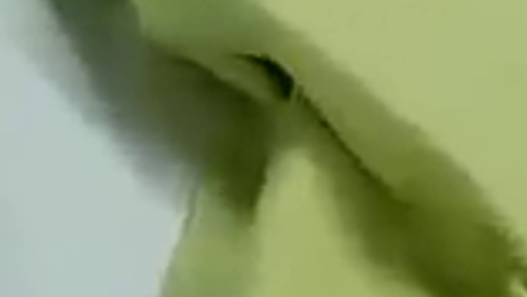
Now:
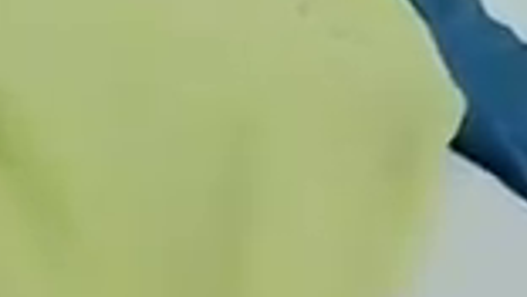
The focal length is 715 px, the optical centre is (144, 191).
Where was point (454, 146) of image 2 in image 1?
out of view
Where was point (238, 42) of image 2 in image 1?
[520, 138]
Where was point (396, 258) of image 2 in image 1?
out of view
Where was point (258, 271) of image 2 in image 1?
out of view
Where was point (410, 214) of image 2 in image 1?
out of view
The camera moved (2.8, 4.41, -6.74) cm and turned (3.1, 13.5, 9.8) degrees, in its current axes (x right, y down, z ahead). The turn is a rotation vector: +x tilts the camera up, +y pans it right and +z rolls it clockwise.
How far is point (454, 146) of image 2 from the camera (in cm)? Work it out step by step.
Match in image 1: out of view, so can't triangulate
Depth ~ 28.7 cm
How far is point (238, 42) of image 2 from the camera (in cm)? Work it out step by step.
Match in image 1: (520, 138)
Lens distortion: too large to triangulate
Depth ~ 31.2 cm
